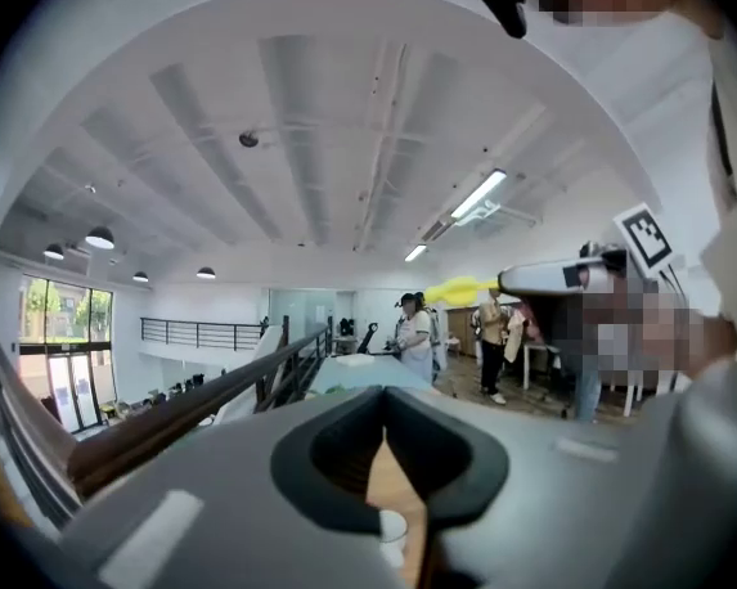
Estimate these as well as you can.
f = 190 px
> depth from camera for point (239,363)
4.93m
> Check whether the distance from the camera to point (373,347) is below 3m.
no
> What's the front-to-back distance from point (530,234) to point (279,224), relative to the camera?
1.99m
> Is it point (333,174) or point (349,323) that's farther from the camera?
point (349,323)
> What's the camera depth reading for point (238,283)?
5.45m
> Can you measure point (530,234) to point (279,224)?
5.81m
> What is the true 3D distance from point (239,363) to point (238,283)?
2.37m
